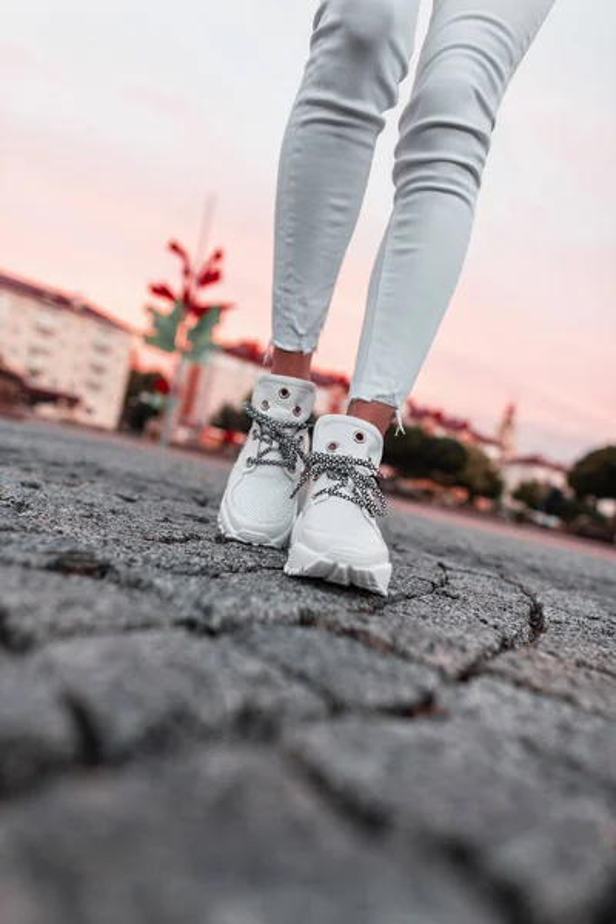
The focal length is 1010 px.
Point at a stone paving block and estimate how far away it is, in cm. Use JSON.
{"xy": [171, 690], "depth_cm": 61.5}
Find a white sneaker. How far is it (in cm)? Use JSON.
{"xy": [342, 508], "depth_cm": 95.7}
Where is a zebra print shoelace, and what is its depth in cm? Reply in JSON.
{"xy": [347, 479], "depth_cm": 98.1}
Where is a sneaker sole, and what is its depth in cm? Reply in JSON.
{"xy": [336, 570], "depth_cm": 90.8}
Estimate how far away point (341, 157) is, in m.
1.077
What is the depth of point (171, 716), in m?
0.594
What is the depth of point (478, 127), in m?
1.048
